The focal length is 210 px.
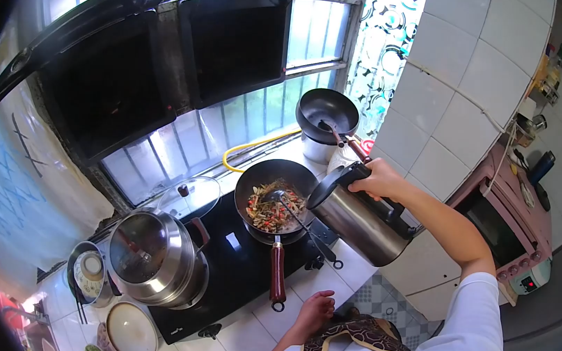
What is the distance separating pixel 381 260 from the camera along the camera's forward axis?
0.447 m

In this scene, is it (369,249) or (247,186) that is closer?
(369,249)

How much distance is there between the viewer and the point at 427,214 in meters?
0.304

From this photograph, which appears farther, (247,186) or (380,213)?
(247,186)

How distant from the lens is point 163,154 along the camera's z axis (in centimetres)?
533.2

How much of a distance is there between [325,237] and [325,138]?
38.8 centimetres

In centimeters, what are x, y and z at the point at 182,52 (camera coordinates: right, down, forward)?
(-26.0, -31.1, 43.7)

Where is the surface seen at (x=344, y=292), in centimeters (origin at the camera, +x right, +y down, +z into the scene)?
(19.6, 37.9, 59.0)

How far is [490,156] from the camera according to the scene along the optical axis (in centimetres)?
45.2

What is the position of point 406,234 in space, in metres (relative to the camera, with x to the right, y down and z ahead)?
(0.287, 0.138, 0.416)

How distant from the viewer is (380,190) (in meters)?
0.352

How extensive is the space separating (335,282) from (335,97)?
2.364ft

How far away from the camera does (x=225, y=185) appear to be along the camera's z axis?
2.755 ft

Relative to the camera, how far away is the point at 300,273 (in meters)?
0.615

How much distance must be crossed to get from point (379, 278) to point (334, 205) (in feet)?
3.626

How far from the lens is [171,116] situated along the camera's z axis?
0.555 metres

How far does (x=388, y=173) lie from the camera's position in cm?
34.9

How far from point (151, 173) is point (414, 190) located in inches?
33.31

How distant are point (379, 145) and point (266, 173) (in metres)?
0.374

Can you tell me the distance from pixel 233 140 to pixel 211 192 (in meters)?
0.247
